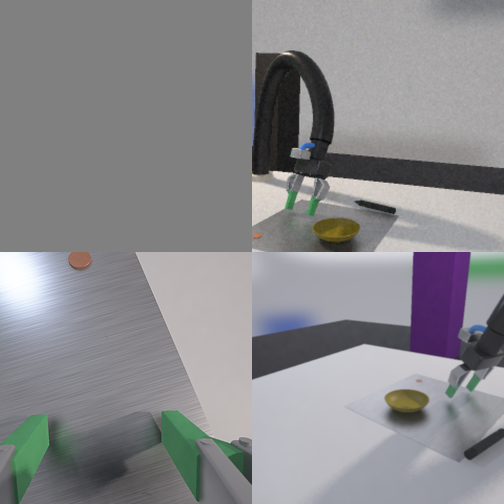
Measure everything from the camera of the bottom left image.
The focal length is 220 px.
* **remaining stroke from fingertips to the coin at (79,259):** 6.4 cm
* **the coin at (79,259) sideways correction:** Left: 2.0 cm
